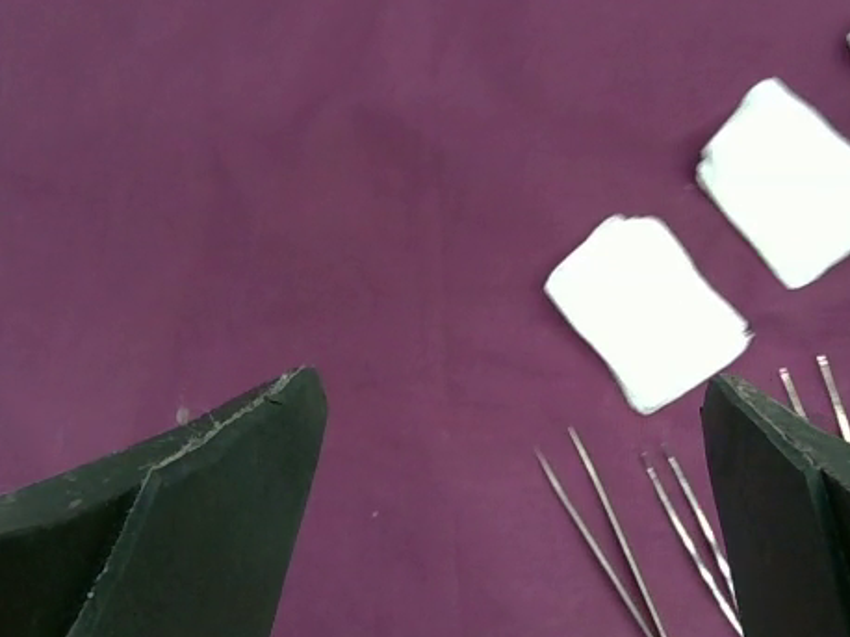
- does the gripper need to shift left to line up with the tweezers at [654, 630]
(Y/N)
= N
- does the gripper need to shift left to line up with the cloth at [802, 194]
(Y/N)
= N
- Distance from the jaw tips to the cloth at [802, 194] along the approach axis, in inches? Leave out the unit.
= 5.5
- From where this photo was taken, how far away is the tweezers at [654, 630], in inches? Leave out the unit.
= 11.0
